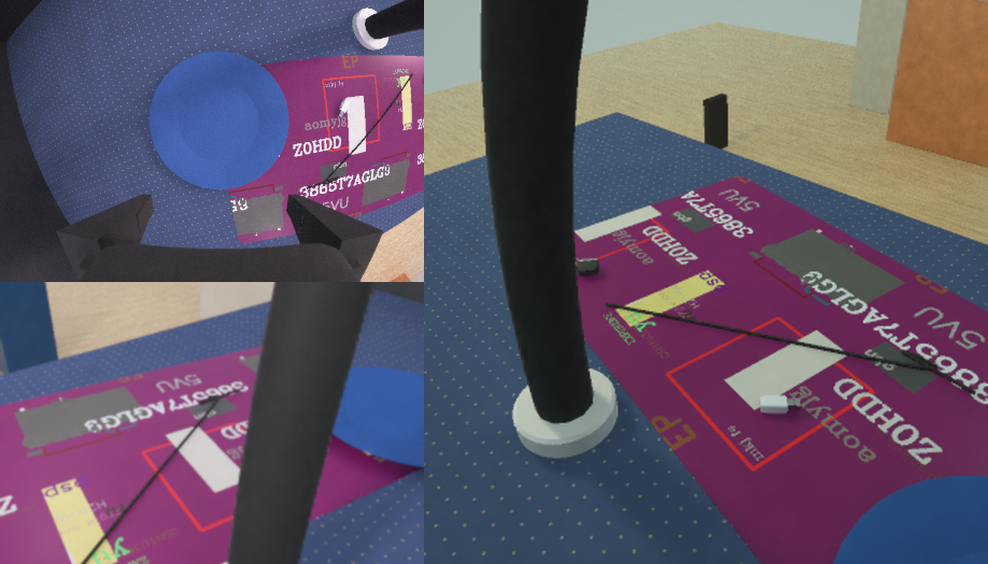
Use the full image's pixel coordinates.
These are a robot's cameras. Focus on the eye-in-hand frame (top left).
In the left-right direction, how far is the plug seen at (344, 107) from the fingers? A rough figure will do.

Estimate: 24 centimetres to the right.

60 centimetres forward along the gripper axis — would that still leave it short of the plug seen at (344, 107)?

No.

